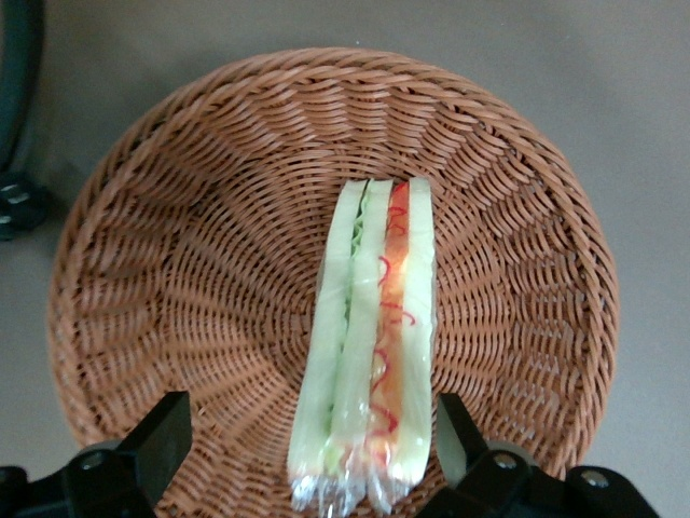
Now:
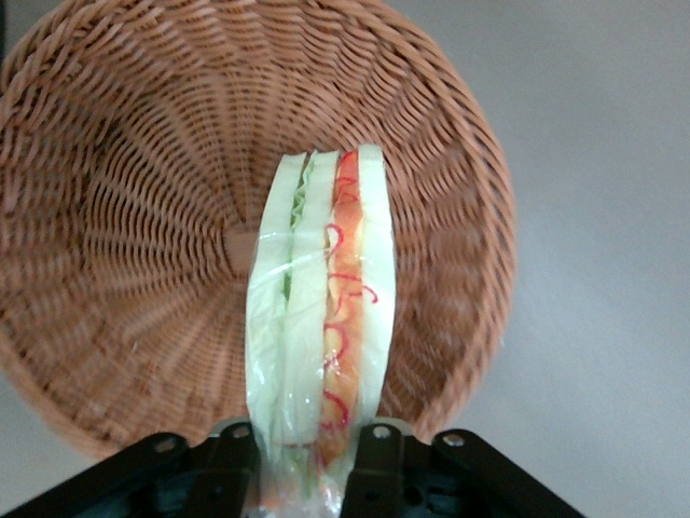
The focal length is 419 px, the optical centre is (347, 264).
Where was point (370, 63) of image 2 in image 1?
[489, 164]
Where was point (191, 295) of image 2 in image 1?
[269, 364]
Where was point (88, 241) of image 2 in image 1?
[169, 299]
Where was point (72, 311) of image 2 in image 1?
[144, 370]
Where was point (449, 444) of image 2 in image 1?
on the gripper
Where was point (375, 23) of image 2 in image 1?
[510, 134]
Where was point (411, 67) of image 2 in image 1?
[535, 178]
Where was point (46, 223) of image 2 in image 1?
[132, 282]
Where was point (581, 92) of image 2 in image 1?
[668, 200]
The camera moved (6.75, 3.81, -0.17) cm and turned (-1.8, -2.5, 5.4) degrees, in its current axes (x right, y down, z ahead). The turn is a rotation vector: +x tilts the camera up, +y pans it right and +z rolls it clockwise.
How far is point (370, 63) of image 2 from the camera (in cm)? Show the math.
In image 1: (489, 164)
Lens distortion: small
Without the rotation = (489, 164) rotated by (1.8, 2.5, -5.4) degrees = (500, 134)
Disparity in x = 500 - 370 = 130 px
Pixels from centre = 500 - 347 = 153 px
Depth = (focal length * move right - pixels from centre * move ahead) / disparity = (419 * 6.75 - 153 * (-0.17)) / 130 = (2828.25 - (-26.01)) / 130 = 2854.26 / 130 = 22.0 cm
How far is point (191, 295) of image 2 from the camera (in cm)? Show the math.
In image 1: (269, 364)
Lens distortion: small
Without the rotation = (269, 364) rotated by (1.8, 2.5, -5.4) degrees = (297, 356)
Disparity in x = 297 - 191 = 106 px
Pixels from centre = 297 - 347 = -50 px
Depth = (focal length * move right - pixels from centre * move ahead) / disparity = (419 * 6.75 - (-50) * (-0.17)) / 106 = (2828.25 - 8.5) / 106 = 2819.75 / 106 = 26.6 cm
